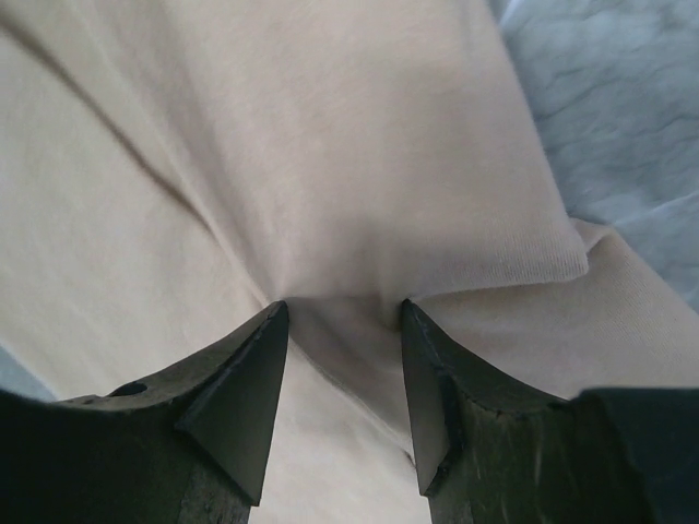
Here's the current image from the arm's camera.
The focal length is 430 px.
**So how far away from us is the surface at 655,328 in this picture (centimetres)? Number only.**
13.8

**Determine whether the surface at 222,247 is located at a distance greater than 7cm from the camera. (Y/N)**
Y

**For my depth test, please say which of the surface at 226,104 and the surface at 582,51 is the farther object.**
surface at 226,104

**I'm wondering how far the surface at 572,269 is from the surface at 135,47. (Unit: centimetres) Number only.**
15.8

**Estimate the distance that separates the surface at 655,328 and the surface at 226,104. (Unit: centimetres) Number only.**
15.8

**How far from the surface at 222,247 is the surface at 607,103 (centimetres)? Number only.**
13.4

